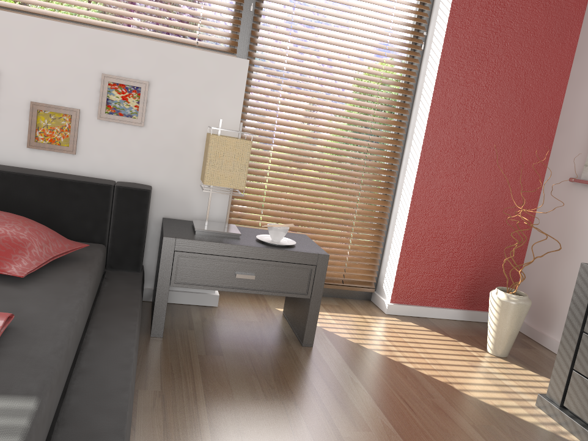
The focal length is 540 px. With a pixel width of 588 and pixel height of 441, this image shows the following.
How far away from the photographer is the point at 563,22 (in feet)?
9.74

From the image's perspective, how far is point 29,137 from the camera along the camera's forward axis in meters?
2.35

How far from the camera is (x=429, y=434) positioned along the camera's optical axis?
1.81m

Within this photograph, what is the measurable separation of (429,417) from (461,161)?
5.04 ft

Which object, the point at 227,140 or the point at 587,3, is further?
the point at 587,3

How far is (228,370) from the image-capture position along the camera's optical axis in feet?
6.65

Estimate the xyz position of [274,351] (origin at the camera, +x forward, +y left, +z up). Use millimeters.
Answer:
(2275, 81, -550)

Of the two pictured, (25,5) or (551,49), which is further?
(551,49)

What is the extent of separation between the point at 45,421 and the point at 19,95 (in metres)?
1.69

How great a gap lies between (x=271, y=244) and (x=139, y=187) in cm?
63

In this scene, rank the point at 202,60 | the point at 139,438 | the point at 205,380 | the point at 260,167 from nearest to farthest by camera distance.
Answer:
the point at 139,438 → the point at 205,380 → the point at 202,60 → the point at 260,167

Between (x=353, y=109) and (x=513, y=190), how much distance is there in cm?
103

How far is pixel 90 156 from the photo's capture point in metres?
2.43

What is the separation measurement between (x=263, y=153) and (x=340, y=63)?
0.64 meters

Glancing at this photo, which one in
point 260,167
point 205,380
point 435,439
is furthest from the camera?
point 260,167

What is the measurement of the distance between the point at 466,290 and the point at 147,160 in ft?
6.34

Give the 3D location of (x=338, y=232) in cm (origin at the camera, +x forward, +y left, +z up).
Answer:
(310, -26, -7)

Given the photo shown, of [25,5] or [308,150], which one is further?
[308,150]

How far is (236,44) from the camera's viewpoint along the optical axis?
276 centimetres

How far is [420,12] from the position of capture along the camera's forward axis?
2960 mm

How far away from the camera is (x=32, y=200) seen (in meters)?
2.24

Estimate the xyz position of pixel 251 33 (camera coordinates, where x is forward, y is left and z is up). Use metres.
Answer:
(2.76, 0.22, 0.95)

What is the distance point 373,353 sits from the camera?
244 cm
